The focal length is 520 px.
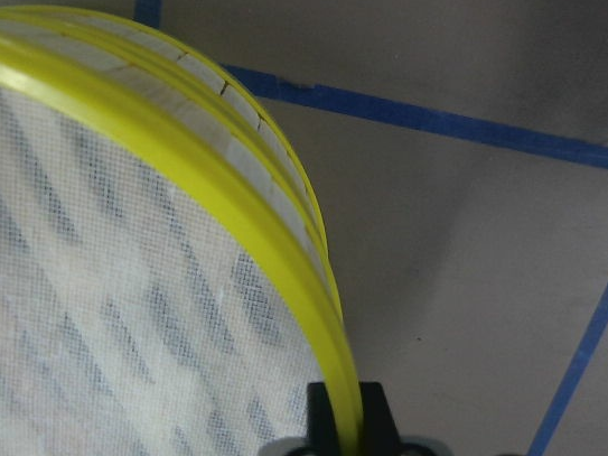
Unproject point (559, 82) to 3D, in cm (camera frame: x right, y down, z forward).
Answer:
(11.0, -6.3, 22.1)

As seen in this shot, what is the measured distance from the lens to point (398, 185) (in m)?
0.23

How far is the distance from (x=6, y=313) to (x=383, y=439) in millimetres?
116

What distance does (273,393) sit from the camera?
16.7cm

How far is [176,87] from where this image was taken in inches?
5.55

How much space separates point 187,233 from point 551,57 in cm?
17.1

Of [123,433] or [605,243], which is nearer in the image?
[123,433]

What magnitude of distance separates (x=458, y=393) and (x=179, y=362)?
0.18 meters

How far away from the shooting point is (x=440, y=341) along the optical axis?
268mm

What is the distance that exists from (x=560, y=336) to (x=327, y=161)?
158 millimetres

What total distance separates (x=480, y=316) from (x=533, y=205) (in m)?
0.06

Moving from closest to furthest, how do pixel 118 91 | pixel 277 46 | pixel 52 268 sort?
1. pixel 118 91
2. pixel 52 268
3. pixel 277 46

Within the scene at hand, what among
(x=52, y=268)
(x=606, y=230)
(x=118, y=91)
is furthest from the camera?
(x=606, y=230)

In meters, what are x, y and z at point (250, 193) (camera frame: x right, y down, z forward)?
(-0.012, -0.008, 0.113)

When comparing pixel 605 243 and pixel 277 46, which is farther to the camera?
pixel 605 243

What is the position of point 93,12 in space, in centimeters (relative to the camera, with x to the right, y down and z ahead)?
(-7.8, -8.0, 19.1)

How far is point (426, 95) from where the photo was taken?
0.721 feet

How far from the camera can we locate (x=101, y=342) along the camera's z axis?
162 mm

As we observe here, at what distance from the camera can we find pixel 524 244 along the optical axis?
0.819ft

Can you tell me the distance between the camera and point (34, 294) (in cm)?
15.5

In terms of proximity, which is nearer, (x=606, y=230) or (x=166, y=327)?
(x=166, y=327)

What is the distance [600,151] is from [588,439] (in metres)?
0.17

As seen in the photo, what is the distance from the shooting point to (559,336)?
27.1 cm
